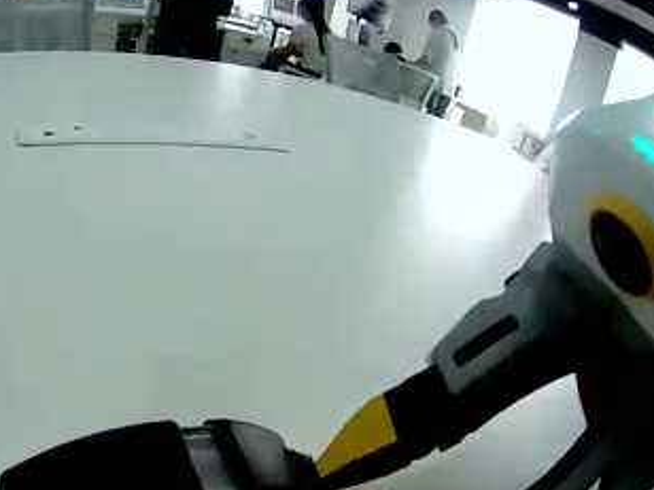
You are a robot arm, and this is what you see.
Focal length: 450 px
Say the depth of the spot at pixel (x=451, y=66). Report lengths in centimeters. Leave out the unit.
420.5
Work out how far the spot at pixel (x=485, y=39) is from the camera's viewpoint. Report lengths in centimeters. Leave out the unit.
543.5
Compute the depth of the spot at pixel (x=37, y=304) in camera coordinates. Report lengths in centimeters. Leave out the unit.
18.6
Which one is more distant from the lens: the spot at pixel (x=370, y=372) or the spot at pixel (x=224, y=385)?
spot at pixel (x=370, y=372)
distance camera the spot at pixel (x=251, y=312)
Report lengths in centimeters. Leave out the unit.
24.4
quick q: the spot at pixel (x=551, y=323) under 20 cm from the cam?
yes
how far is the spot at pixel (x=451, y=66) from the spot at pixel (x=37, y=304) in real life
Report lengths in centimeters. Leave out the unit.
465.9
